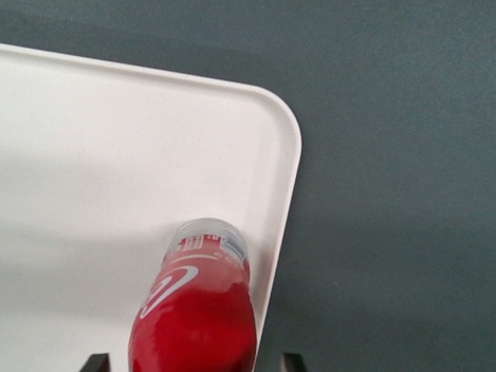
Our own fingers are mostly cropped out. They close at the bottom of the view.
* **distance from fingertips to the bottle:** 0.029 meters
